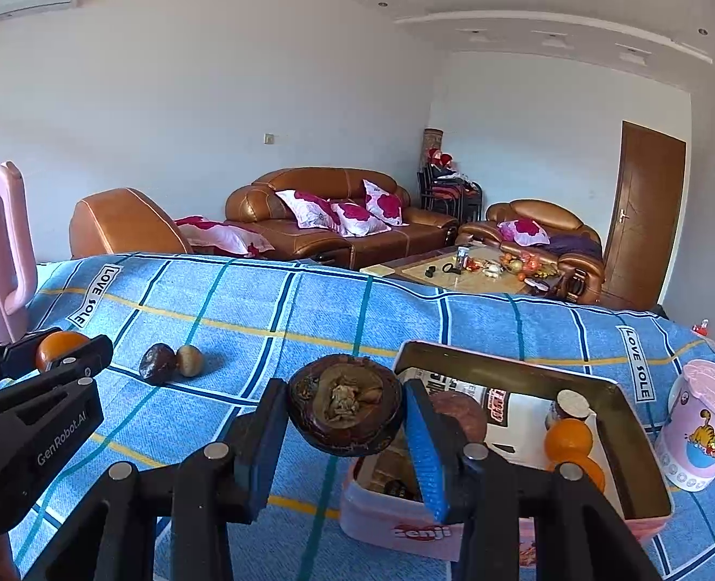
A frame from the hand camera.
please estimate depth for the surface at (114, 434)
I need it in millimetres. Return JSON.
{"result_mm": 174}
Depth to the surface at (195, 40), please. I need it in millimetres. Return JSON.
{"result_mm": 1686}
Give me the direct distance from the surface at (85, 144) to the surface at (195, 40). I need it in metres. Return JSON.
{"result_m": 1.091}
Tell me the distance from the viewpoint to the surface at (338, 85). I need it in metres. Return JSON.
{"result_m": 2.818}
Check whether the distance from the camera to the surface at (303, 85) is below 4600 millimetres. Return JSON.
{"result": true}
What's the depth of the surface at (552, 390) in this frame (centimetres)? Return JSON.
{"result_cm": 24.0}
